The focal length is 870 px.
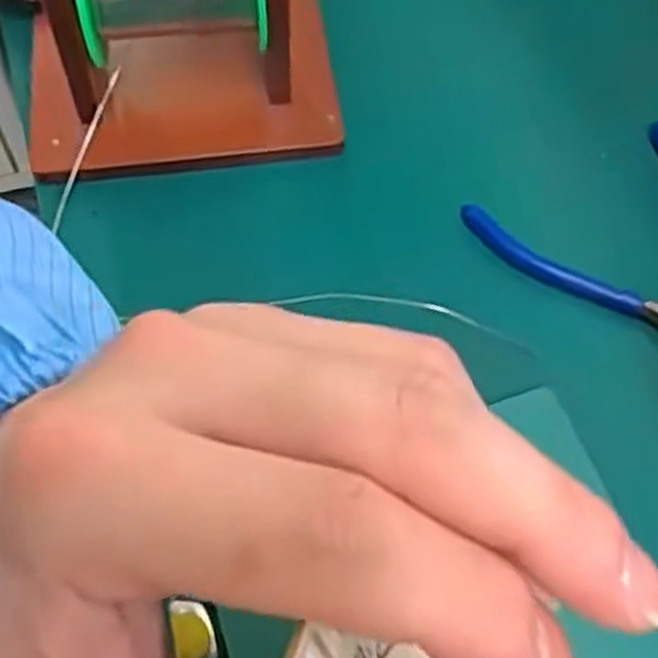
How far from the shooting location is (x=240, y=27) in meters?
0.360

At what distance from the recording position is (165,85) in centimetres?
40.1

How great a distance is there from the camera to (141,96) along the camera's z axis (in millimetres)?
406

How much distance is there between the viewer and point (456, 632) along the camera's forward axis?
0.127 meters

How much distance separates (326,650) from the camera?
0.445 feet

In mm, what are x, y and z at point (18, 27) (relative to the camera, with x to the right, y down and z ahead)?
(-155, -152, 425)

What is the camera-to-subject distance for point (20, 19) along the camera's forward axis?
1.384ft

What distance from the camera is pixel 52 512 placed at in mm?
126

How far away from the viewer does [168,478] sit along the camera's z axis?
0.127m

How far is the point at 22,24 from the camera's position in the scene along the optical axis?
42.3 centimetres

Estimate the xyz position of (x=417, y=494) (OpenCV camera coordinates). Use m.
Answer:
(0.013, 0.024, 0.131)
